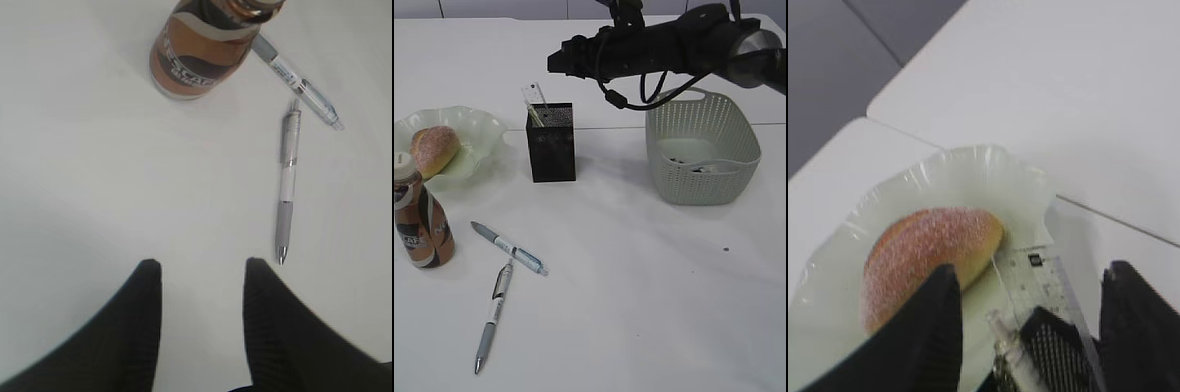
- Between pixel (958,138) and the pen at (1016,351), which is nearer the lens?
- the pen at (1016,351)
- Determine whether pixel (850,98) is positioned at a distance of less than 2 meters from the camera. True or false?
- true
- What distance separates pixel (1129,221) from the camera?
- about 0.343 meters
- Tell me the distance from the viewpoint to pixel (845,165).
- about 0.625 meters
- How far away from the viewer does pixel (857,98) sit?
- about 1.117 meters
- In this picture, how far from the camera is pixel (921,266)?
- about 0.344 meters
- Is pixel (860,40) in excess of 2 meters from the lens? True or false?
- false
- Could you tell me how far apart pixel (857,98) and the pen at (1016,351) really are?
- about 1.000 meters
